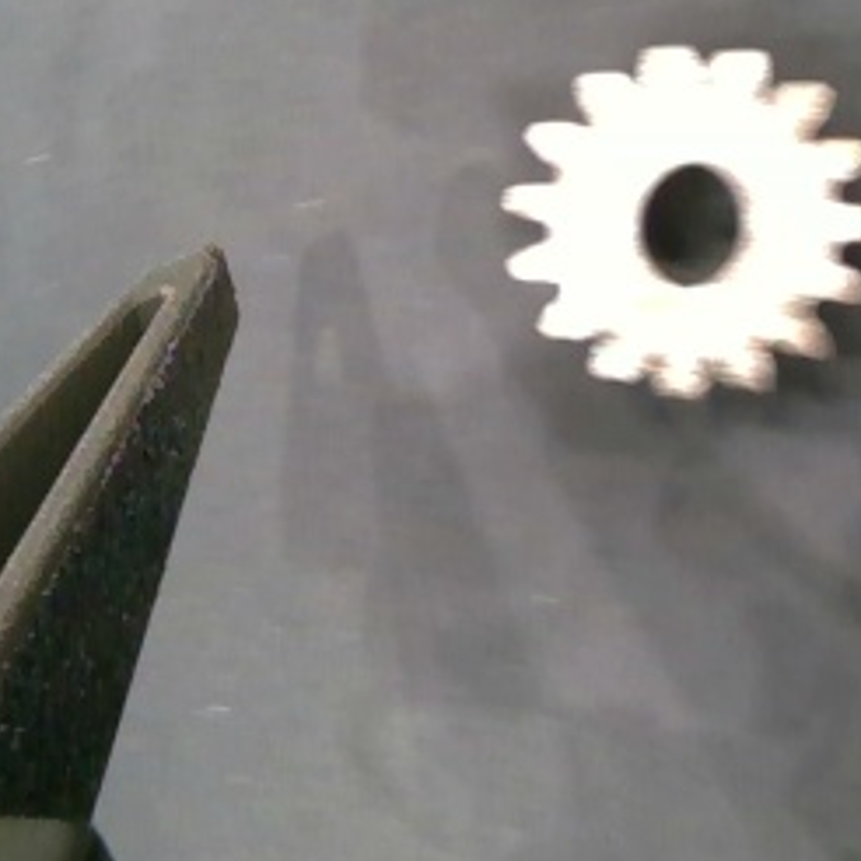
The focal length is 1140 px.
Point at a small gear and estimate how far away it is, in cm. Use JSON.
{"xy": [691, 288], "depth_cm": 14.4}
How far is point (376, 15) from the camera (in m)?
0.16
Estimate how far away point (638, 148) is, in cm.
14.4
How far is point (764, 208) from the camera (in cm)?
14.2
